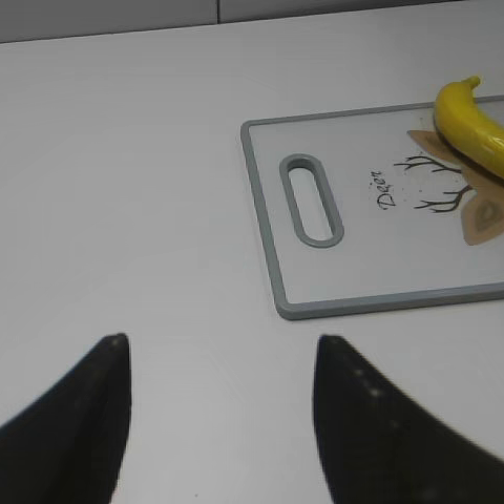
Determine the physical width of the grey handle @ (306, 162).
~4.0 centimeters
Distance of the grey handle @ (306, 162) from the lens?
~48.2 centimeters
